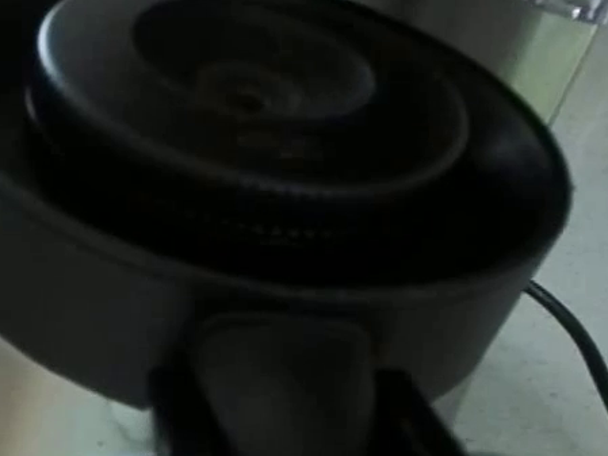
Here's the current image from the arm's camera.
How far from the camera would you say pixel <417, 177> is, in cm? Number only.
17.0

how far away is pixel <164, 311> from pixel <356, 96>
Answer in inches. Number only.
2.2

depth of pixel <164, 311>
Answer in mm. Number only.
146

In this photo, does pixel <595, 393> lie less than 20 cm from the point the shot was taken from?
no

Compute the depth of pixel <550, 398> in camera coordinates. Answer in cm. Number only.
50.9

